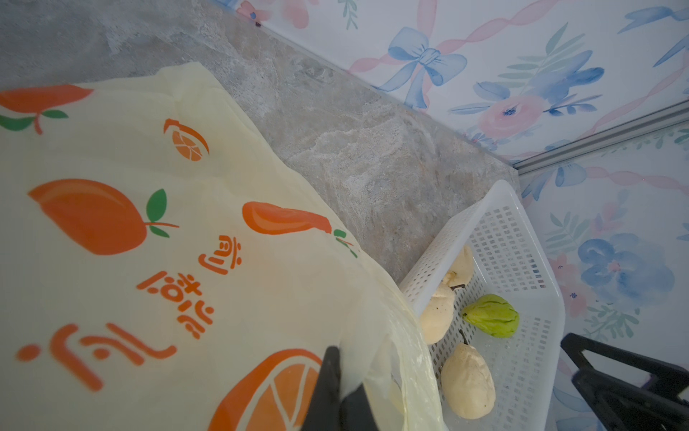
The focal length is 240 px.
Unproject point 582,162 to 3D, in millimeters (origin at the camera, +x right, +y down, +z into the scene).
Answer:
(590, -128, 584)

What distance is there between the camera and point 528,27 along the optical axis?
0.342m

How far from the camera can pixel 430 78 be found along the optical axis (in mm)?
423

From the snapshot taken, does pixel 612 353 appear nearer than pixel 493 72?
Yes

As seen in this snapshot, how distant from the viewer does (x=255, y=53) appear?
12.10 inches

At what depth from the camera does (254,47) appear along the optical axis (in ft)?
1.012

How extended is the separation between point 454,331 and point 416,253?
0.485 feet

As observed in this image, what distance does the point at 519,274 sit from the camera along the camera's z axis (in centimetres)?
45.9

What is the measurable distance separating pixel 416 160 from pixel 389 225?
0.460 ft

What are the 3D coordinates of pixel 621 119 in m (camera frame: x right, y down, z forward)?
(0.598, -0.197, 0.511)

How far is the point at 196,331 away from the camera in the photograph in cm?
20.0

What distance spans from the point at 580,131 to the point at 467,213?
16.42 inches

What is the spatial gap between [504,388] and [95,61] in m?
0.619

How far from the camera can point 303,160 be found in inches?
12.39

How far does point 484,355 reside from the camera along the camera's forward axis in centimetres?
41.5

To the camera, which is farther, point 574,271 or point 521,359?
point 574,271

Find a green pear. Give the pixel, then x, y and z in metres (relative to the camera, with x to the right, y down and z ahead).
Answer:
(492, 315), at (0.259, 0.153, 0.408)

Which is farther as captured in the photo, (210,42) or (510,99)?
(510,99)
